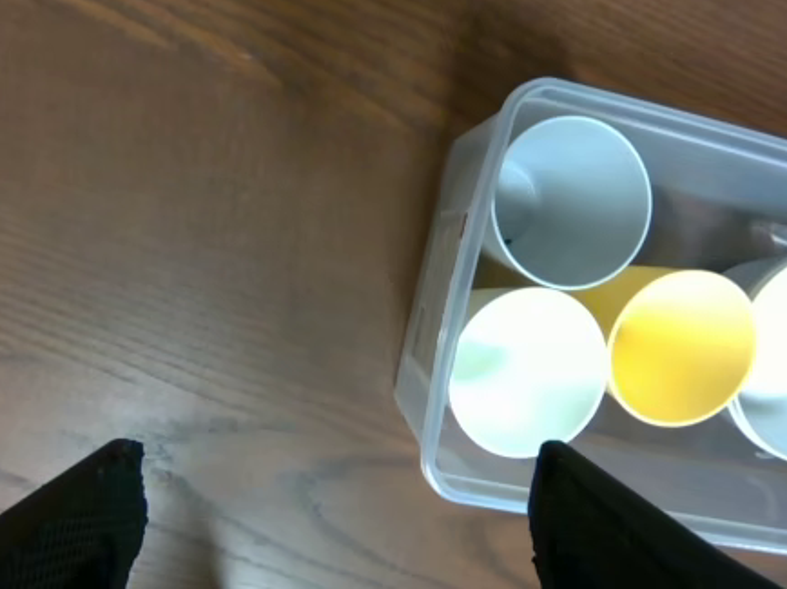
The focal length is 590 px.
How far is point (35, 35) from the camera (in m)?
0.303
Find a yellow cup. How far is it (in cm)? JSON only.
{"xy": [673, 314], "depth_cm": 28.4}
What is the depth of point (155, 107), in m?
0.316
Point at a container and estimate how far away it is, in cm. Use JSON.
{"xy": [742, 182], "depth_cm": 31.6}
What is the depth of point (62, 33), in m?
0.305
